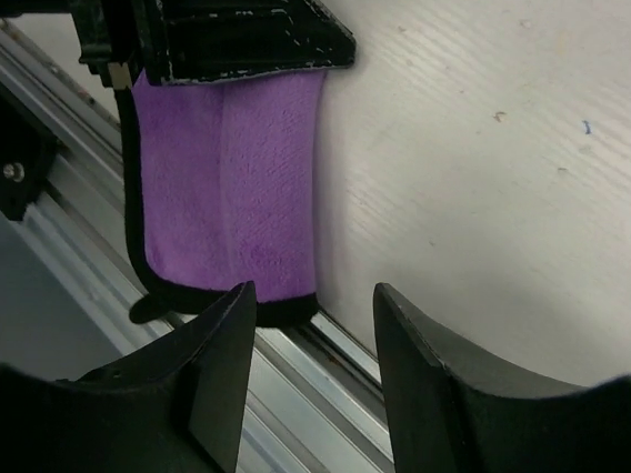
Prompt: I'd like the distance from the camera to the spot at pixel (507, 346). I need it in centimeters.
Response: 17.4 centimeters

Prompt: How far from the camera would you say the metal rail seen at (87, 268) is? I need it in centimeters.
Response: 28.1 centimeters

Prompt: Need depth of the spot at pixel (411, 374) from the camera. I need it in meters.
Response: 0.092 meters

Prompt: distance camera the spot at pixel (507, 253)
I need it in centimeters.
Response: 17.2 centimeters

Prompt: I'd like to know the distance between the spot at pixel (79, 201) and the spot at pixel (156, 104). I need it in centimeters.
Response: 11.0 centimeters

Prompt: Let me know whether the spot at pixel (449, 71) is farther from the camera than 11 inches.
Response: no

